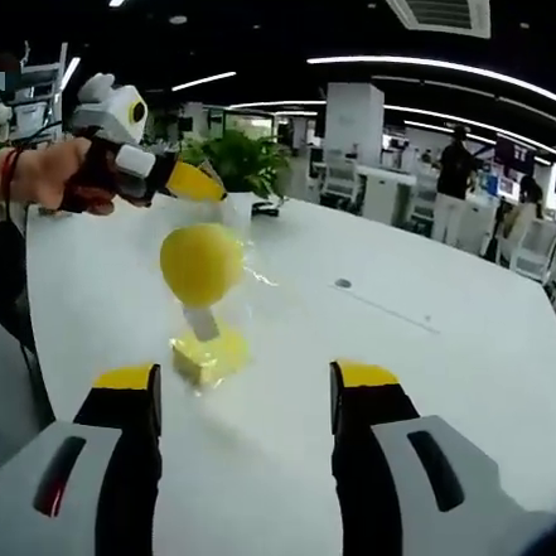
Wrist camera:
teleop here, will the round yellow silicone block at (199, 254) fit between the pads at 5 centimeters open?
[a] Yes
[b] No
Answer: b
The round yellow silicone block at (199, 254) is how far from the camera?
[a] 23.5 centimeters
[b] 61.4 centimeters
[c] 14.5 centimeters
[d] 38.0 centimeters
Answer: a
